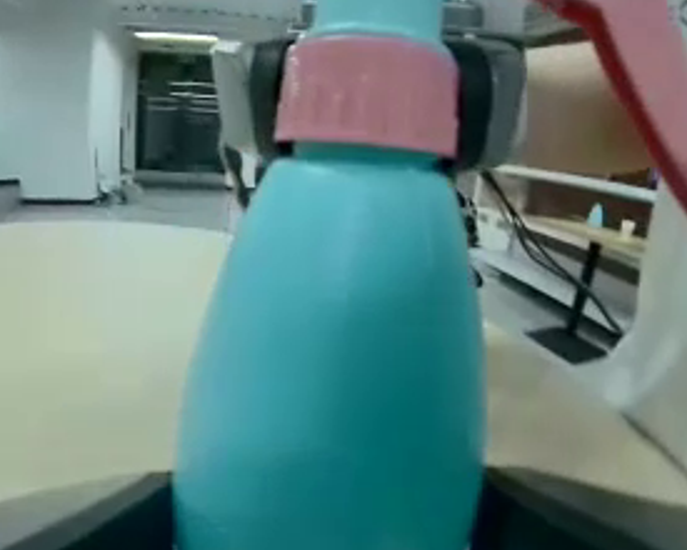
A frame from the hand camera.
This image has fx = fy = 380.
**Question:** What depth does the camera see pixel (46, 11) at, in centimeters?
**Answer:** 329.7 centimeters

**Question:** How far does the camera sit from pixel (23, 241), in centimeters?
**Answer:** 40.9 centimeters

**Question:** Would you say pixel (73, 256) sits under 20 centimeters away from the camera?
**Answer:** no

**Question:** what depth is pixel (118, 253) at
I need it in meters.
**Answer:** 0.407 meters

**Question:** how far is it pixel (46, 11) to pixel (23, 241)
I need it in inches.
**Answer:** 211.5 inches

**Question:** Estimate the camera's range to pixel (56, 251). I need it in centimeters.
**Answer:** 39.3 centimeters

